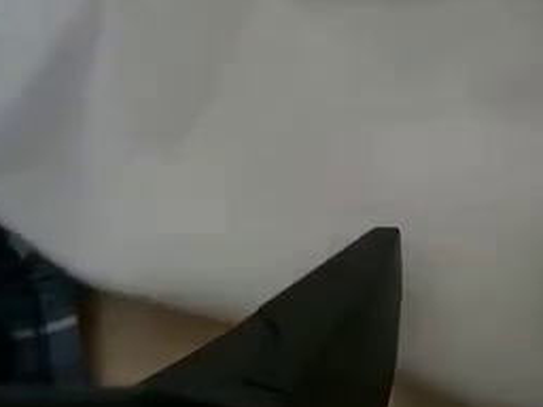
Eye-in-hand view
Question: How far back from the lens is the point at <240, 278>?
Answer: about 140 mm

Question: What distance separates the point at <497, 102> from the point at <240, 278>?
Answer: about 62 mm

Question: Estimate the camera's range to the point at <51, 215>.
Answer: about 156 mm

Question: In terms of depth, which comes first from the camera: the point at <62, 215> or the point at <425, 261>?
Answer: the point at <425, 261>

Question: How far away does the point at <83, 369> sit from the point where this was shot?
Answer: about 147 mm

